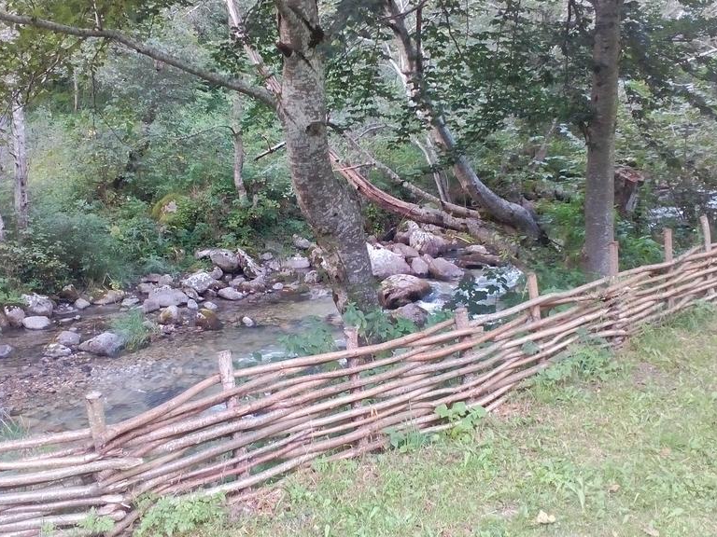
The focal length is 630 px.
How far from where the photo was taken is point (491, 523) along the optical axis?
8.64ft

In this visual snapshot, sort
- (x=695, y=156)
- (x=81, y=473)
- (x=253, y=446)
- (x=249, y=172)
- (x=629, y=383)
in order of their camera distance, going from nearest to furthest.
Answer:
(x=81, y=473), (x=253, y=446), (x=629, y=383), (x=695, y=156), (x=249, y=172)

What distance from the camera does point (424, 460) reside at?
3.15m

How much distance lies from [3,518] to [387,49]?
892 centimetres

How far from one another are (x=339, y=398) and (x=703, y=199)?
21.9ft

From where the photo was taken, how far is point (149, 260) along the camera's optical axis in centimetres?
1199

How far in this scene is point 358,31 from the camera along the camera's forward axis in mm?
5438

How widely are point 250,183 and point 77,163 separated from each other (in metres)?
3.91

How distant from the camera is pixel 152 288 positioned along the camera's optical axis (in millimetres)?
11102

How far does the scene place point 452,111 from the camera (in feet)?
19.6

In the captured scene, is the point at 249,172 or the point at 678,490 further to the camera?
the point at 249,172

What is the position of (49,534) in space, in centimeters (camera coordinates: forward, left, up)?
(244, 121, -105)

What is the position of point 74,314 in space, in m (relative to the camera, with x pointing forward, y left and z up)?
(9.91, 4.53, -0.74)

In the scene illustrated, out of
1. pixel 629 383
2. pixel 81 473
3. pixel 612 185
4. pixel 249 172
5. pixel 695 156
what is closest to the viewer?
pixel 81 473

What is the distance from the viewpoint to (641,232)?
282 inches

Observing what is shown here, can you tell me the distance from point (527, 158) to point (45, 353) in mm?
6885

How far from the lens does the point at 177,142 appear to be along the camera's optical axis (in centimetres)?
1396

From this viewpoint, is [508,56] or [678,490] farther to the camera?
[508,56]

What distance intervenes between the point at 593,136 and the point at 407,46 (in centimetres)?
196

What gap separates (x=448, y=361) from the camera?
11.4ft

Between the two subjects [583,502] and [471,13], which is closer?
[583,502]

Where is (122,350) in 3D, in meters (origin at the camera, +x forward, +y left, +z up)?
(8.14, 3.08, -1.07)

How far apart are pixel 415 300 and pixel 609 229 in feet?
14.9
